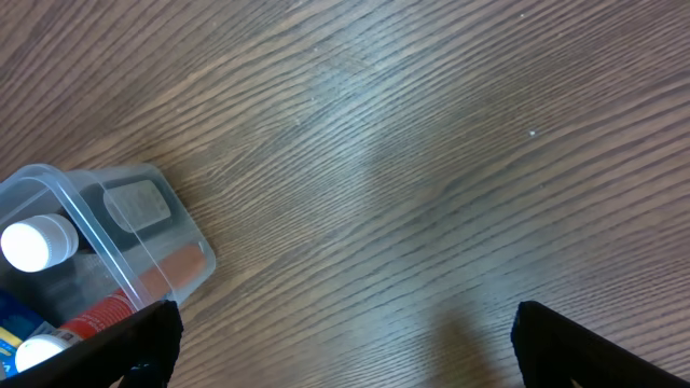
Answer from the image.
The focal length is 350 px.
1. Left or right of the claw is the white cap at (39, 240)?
Left
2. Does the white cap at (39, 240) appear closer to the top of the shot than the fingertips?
Yes
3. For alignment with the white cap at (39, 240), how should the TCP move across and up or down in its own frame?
170 millimeters to the left and 34 millimeters down
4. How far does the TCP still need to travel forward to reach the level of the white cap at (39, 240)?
Roughly 92 millimeters
